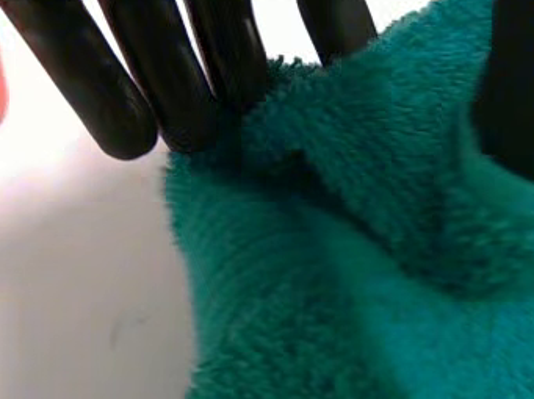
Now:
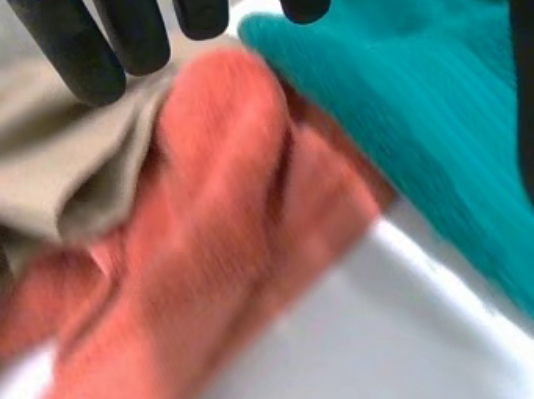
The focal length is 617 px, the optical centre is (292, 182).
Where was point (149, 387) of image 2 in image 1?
out of view
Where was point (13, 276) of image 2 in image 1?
out of view
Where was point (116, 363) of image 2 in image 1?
out of view
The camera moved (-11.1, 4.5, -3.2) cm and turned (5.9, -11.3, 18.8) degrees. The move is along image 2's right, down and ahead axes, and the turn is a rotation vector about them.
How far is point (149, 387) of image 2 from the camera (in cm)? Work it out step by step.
Match in image 1: out of view, so can't triangulate
Depth ≈ 18.7 cm
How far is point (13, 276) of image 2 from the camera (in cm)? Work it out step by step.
Match in image 1: out of view, so can't triangulate
Depth ≈ 26.6 cm
